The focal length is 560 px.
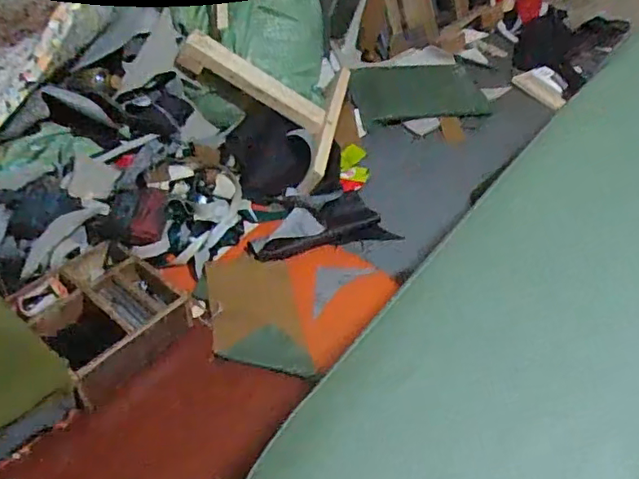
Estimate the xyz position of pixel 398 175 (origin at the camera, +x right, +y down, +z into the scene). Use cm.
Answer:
(18.5, -15.0, 129.6)

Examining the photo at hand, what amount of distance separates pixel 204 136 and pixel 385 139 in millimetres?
443

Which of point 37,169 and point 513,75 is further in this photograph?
point 513,75

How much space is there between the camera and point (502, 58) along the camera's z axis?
1.652 m

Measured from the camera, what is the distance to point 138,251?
103.3cm

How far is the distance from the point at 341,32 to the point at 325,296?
2.824 ft

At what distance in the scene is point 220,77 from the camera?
1.280 m

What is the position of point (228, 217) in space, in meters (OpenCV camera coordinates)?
(-0.187, -0.045, 1.163)

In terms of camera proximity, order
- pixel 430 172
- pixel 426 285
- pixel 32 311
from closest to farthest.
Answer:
pixel 426 285 → pixel 32 311 → pixel 430 172

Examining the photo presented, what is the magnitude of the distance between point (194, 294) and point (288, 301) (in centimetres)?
17.0

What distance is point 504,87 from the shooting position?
5.010 ft

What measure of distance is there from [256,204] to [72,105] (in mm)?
395

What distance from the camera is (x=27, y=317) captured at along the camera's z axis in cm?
90.1

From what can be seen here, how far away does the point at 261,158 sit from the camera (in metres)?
1.239

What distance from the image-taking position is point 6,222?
39.94 inches

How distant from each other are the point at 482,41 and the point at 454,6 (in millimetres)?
148

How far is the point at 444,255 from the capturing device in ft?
1.333

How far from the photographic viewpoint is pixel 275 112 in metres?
1.298

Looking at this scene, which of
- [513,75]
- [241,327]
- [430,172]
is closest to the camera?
[241,327]

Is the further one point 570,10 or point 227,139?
point 570,10

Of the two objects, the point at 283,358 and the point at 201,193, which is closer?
the point at 283,358

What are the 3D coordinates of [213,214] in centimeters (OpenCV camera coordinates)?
(-21.4, -5.0, 114.0)

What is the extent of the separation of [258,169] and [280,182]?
0.055 metres
